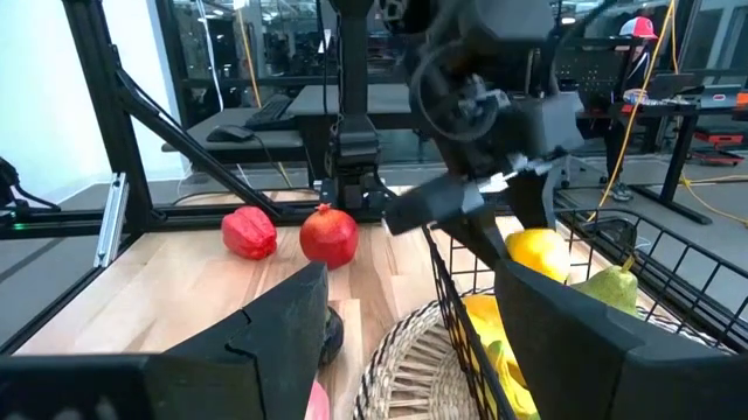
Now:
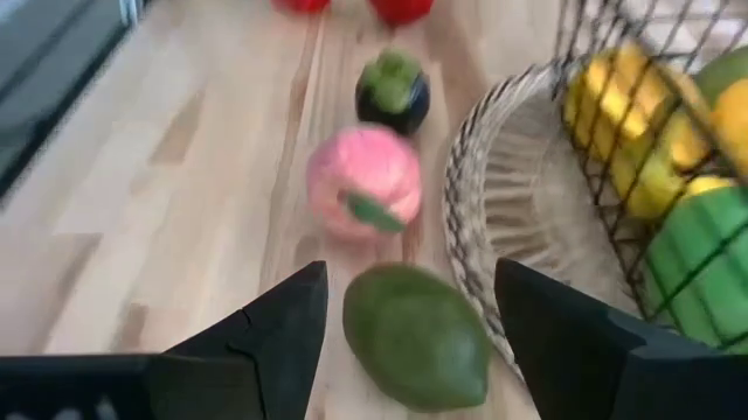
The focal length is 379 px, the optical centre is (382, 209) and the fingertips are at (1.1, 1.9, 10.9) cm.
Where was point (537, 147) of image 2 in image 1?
[434, 371]
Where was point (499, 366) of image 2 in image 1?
out of view
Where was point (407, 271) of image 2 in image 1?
out of view
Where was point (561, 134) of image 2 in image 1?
[453, 360]
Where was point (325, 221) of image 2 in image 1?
out of view
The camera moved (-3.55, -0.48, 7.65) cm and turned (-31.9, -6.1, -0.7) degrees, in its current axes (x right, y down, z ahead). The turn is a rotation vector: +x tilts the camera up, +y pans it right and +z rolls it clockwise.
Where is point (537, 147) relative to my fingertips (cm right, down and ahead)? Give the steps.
In image 1: (434, 371)
Lens distortion: small
Corrected for the turn = (434, 371) rotated by (31.9, 6.1, 0.7) degrees = (471, 152)
Parallax in x = 471 - 537 = -66 px
Pixels from centre = 471 - 382 = 89 px
Depth = (focal length * move right - pixels from centre * move ahead) / parallax = (379 * (-3.55) - 89 * 7.65) / (-66) = (-1345.45 - 680.85) / (-66) = -2026.3 / (-66) = 30.7 cm
Right of the camera = (x - centre x) * depth / focal length = (537 - 382) * 30.7 / 379 = 12.6 cm
Down from the camera = (y - centre y) * depth / focal length = (147 - 209) * 30.7 / 379 = -5.0 cm
From the fingertips = (right, down, depth) - fingertips = (12.6, -5.0, 30.7) - (1.1, 1.9, 10.9) = (11.5, -6.9, 19.8) cm
Between the fingers? no
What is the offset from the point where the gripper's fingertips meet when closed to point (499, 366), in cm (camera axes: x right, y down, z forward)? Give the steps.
In image 1: out of view, so can't triangulate
Depth ~ 21.0 cm
Right of the camera ~ 6.6 cm
Down from the camera ~ 8.8 cm
From the fingertips = (right, down, depth) - fingertips = (6.6, 8.8, 21.0) - (1.1, 1.9, 10.9) = (5.5, 6.9, 10.1) cm
Between the fingers? no
